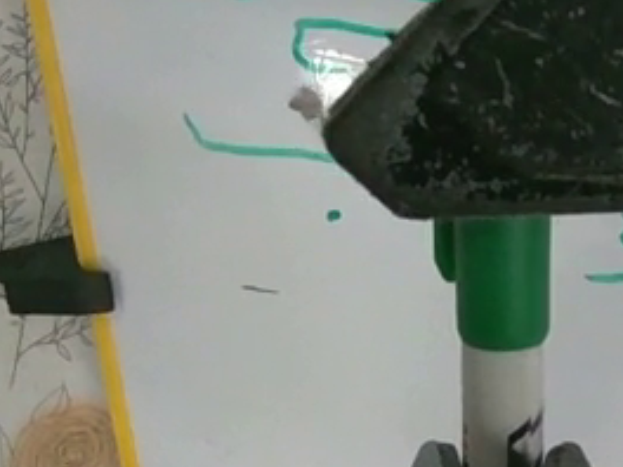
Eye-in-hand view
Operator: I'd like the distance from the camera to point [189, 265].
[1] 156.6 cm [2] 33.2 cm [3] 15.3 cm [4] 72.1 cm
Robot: 2
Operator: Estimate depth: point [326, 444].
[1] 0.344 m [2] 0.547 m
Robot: 1
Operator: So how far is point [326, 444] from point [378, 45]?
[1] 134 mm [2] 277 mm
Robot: 1
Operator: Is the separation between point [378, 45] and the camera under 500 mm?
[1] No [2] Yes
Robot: 2
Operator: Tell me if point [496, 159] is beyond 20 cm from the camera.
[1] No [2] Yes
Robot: 1
